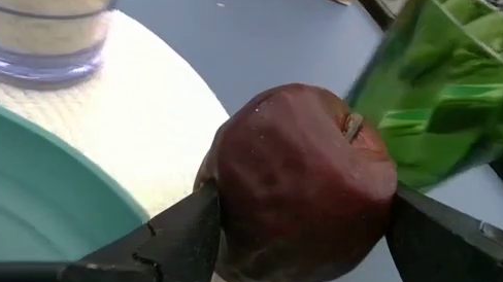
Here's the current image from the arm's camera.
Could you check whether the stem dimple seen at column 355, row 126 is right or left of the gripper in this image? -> Right
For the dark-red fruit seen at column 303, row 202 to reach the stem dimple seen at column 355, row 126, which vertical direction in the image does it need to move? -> Up
